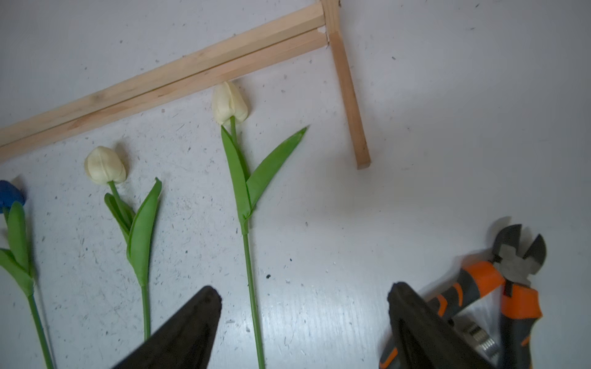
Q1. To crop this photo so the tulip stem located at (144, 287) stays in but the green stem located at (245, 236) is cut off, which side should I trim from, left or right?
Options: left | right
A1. right

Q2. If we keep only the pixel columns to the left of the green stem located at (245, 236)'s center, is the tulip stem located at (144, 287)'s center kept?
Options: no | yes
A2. yes

